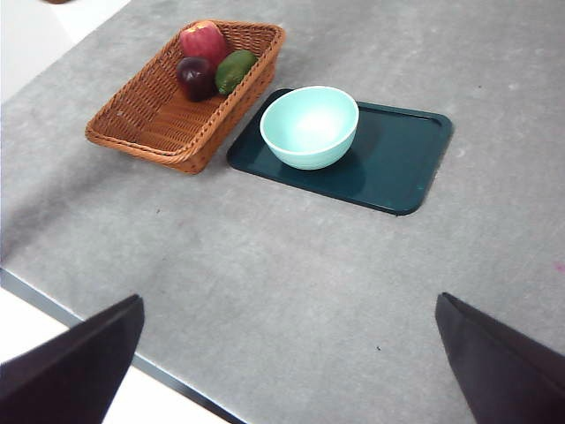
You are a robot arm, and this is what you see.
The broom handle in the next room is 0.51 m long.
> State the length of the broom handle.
0.51 m
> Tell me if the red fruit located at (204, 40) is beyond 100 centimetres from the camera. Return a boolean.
False
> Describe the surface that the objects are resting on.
They are on a flat, mottled grey surface.
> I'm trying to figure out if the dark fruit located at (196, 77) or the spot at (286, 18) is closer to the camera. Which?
I'd say the dark fruit located at (196, 77).
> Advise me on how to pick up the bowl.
Grip it gently by the rim.
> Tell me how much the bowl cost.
The photo can't show what the bowl cost.
